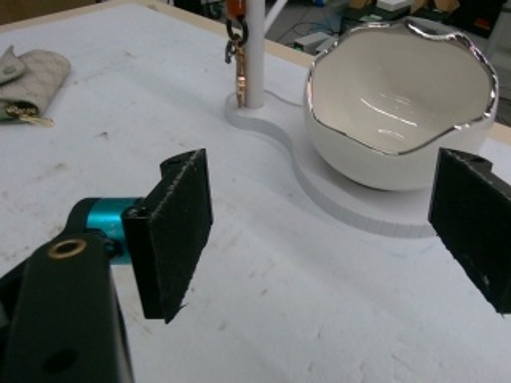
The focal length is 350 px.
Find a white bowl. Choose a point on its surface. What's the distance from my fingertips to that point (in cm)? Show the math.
Where the fingertips would meet: pixel (320, 211), depth ≈ 11.2 cm
White bowl: pixel (400, 99), depth ≈ 30.3 cm
Forward = object depth − fingertip depth = 30.3 − 11.2 = 19.1 cm
Right of the fingertips ≈ 8.4 cm
Down from the fingertips ≈ -8.6 cm
Total distance = √(forward² + right² + down²) = √(19.1² + 8.4² + (-8.6)²) = 22.6 cm
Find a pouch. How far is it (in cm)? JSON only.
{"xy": [10, 96], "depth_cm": 31.4}
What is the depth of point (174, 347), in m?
0.189
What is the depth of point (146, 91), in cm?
38.1
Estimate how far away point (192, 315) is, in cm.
20.2
